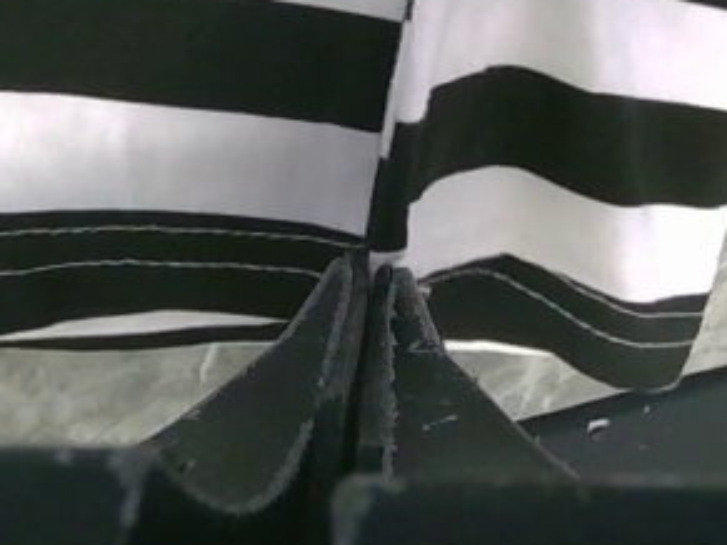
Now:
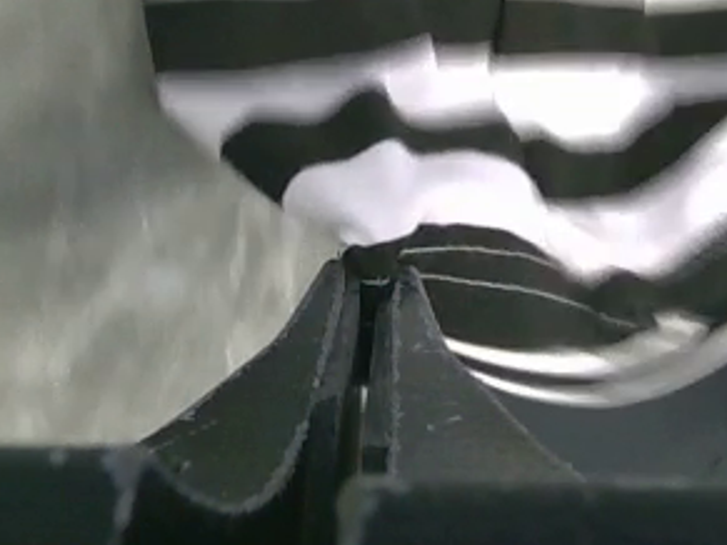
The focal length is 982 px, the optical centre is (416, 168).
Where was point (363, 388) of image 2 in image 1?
on the gripper
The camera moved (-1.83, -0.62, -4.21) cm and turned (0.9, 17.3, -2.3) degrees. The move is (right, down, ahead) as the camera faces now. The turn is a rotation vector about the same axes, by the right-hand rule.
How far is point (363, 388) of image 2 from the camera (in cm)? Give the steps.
Match in image 1: it moves with the camera, so can't triangulate
Estimated depth ≈ 9.6 cm
